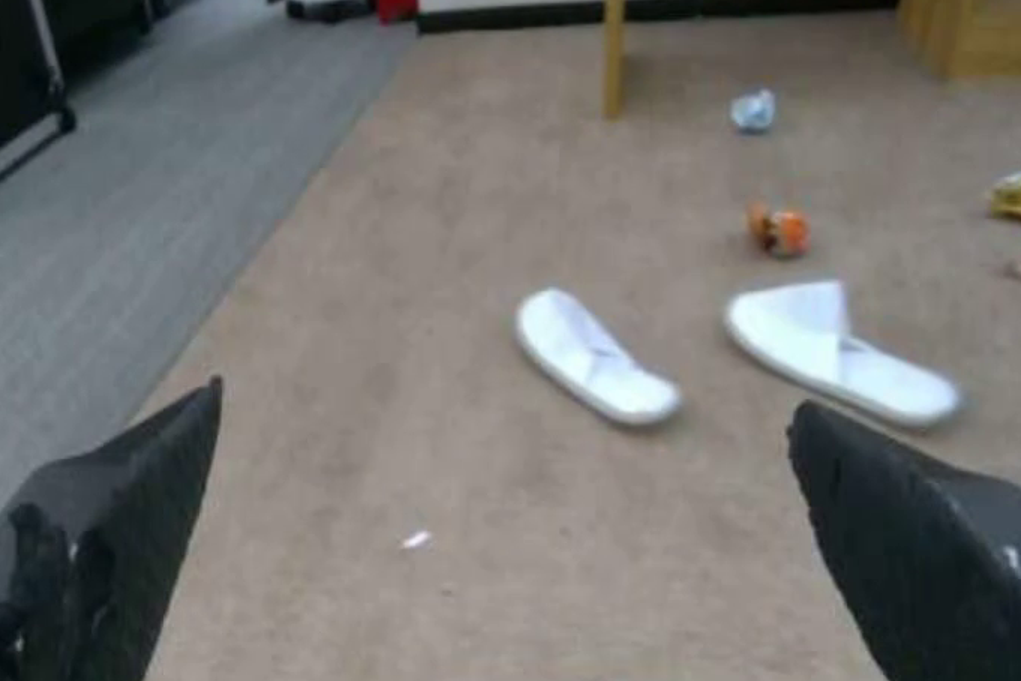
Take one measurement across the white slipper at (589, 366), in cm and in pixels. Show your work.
Real size: about 8.6 cm
Endpoints: (568, 391), (614, 339)
Size in the image = sqrt((614 - 568)^2 + (391 - 339)^2) = 69 px
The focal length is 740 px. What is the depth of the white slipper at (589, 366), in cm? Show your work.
Depth = focal length * real size / size in the image = 740 * 8.6 / 69 = 92.2 cm
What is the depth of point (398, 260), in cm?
113.8
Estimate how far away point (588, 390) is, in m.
0.829
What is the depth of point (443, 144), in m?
1.457
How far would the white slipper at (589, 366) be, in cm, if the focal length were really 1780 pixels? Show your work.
Depth = focal length * real size / size in the image = 1780 * 8.6 / 69 = 221.9 cm
